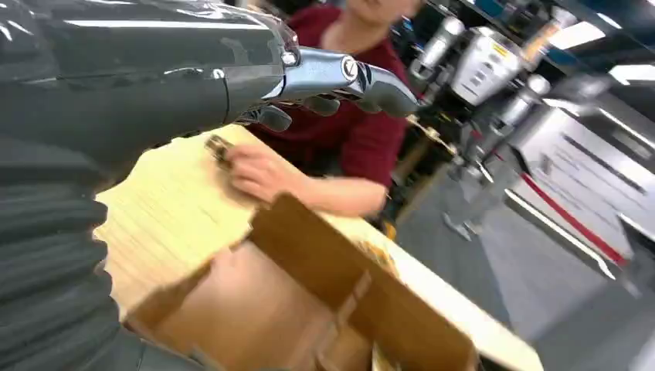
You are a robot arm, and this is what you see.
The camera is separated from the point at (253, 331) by 23.1 cm.
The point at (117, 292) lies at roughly 26.3 cm from the camera.
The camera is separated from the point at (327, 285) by 27.0 cm.
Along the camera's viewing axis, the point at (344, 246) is 25.5 cm out.
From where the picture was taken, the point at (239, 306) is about 23.9 cm away.
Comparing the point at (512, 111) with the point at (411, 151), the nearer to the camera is the point at (512, 111).
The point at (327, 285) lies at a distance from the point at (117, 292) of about 16.9 cm.
